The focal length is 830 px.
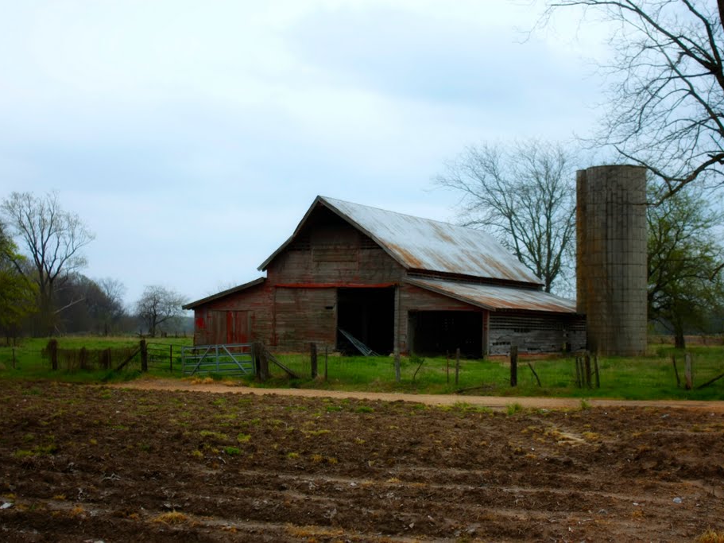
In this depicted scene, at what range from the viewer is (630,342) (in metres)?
37.2

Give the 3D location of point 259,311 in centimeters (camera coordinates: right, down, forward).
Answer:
(-459, 178, 3750)

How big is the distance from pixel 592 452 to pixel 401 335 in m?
22.0

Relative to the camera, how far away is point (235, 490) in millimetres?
10110

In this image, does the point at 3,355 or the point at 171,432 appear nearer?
the point at 171,432

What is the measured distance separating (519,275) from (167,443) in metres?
35.4

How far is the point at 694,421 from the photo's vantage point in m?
15.7

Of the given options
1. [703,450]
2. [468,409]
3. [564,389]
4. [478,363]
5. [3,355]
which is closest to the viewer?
[703,450]

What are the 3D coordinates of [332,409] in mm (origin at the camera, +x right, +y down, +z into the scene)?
(-619, 2918, 17625)

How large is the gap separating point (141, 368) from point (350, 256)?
1181cm

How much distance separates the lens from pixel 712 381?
812 inches

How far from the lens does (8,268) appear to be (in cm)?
4415

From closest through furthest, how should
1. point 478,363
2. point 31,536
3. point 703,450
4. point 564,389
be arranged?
point 31,536 → point 703,450 → point 564,389 → point 478,363

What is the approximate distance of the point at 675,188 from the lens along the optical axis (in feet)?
70.5

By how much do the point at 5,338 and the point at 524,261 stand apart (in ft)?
115

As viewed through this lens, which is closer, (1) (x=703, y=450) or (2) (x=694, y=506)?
(2) (x=694, y=506)

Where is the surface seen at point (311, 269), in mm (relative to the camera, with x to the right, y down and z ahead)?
(-2244, -105, 36926)

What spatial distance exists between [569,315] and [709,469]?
28.5m

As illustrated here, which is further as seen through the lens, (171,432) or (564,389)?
(564,389)

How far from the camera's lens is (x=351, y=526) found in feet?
28.4

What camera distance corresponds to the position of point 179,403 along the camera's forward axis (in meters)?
18.8

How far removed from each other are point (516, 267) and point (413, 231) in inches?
346

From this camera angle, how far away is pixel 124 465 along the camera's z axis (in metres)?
11.4
